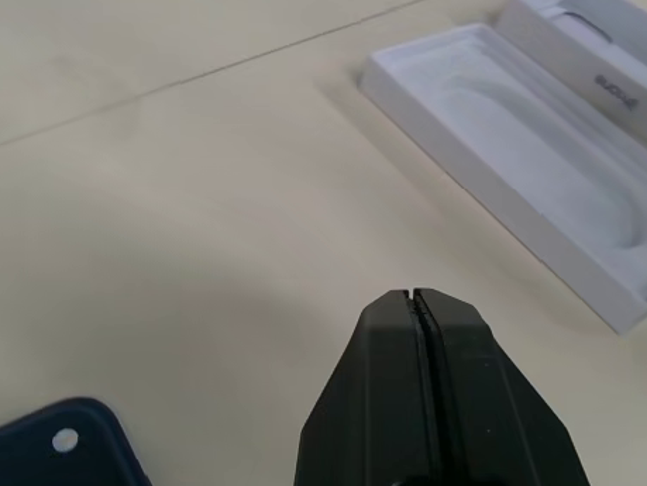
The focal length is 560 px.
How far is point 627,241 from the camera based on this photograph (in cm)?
24.9

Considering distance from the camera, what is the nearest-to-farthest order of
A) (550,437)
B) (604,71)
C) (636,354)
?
(550,437)
(636,354)
(604,71)

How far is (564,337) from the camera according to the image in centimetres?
21.6

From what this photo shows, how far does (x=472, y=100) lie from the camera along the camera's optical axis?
0.964 feet

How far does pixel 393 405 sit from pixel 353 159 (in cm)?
19.8

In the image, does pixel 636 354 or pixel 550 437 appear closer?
pixel 550 437

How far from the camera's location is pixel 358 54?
0.993 ft

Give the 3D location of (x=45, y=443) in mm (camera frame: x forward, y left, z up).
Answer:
(151, 74, -54)

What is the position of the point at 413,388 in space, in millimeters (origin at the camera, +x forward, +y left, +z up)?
(67, -11, -18)

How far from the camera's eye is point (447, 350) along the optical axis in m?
0.071

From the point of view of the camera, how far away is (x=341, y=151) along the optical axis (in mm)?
255

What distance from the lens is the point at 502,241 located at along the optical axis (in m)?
0.241

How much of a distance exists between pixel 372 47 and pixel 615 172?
0.147m

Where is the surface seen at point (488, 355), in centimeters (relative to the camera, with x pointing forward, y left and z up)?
(7.1, -2.2, -1.5)

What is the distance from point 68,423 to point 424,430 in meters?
0.127

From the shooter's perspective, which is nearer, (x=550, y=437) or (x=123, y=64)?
(x=550, y=437)

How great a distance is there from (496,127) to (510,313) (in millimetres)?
112

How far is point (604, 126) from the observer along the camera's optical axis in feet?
0.987

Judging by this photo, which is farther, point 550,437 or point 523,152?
point 523,152

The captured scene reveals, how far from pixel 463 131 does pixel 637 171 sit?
101 millimetres

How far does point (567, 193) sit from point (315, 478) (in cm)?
24.0

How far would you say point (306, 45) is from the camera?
298mm

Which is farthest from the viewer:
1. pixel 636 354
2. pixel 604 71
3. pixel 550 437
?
pixel 604 71
